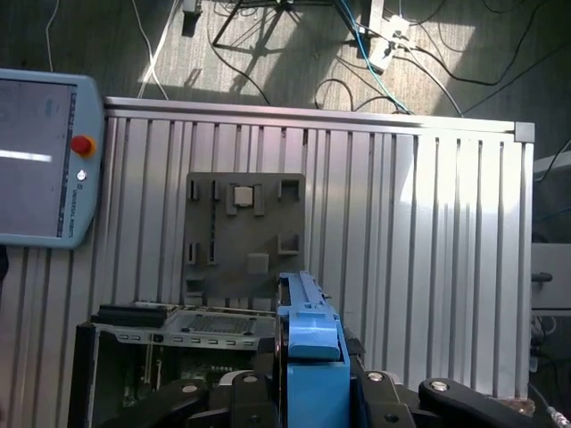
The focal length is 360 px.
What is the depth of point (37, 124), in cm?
59.6
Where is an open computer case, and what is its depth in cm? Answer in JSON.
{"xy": [125, 356], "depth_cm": 57.9}
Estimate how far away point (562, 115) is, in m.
1.518
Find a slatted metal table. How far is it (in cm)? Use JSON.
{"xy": [428, 224], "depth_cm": 63.3}
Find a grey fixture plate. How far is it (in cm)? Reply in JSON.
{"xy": [246, 231], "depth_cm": 61.4}
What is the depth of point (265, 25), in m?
1.512
